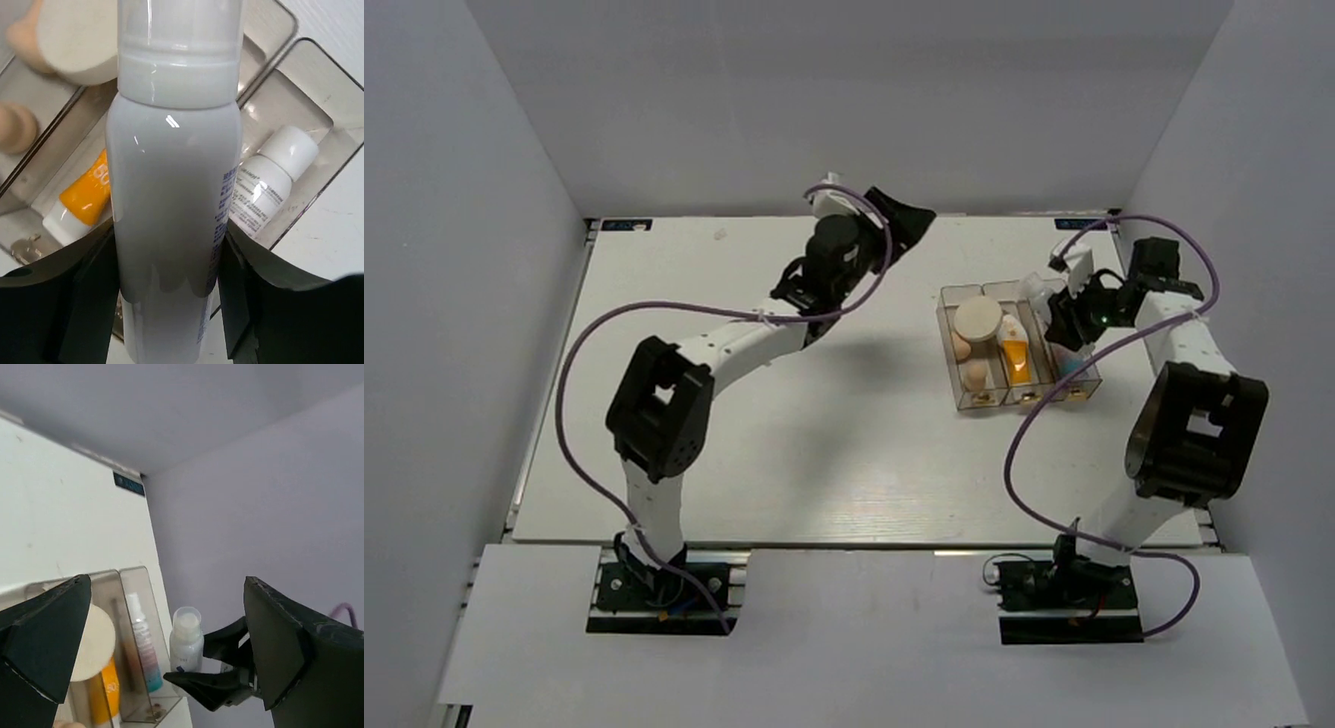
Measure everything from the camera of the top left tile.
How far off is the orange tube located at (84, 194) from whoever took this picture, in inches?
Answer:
Roughly 8.5 inches from the viewpoint.
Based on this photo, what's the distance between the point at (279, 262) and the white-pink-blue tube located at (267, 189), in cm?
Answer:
My estimate is 12.6 centimetres.
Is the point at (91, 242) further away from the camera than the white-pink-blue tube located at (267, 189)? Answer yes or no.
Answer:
No
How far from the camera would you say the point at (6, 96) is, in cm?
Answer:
That's 23.7 centimetres.
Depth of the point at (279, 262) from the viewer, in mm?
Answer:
Approximately 86 millimetres.
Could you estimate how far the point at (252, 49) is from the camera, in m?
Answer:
It's roughly 0.239 metres from the lens.
